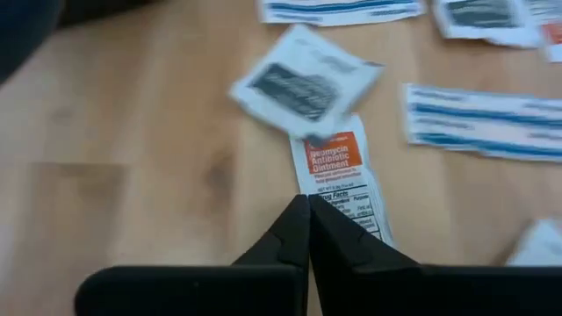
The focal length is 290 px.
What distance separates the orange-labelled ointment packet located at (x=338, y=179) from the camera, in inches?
4.2
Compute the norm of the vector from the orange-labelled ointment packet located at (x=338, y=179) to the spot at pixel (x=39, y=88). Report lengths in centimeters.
12.9
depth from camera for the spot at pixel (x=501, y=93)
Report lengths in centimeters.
12.3
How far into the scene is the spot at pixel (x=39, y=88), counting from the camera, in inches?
4.6
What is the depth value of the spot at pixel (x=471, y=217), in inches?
4.1
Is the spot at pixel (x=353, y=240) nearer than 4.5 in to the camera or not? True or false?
True
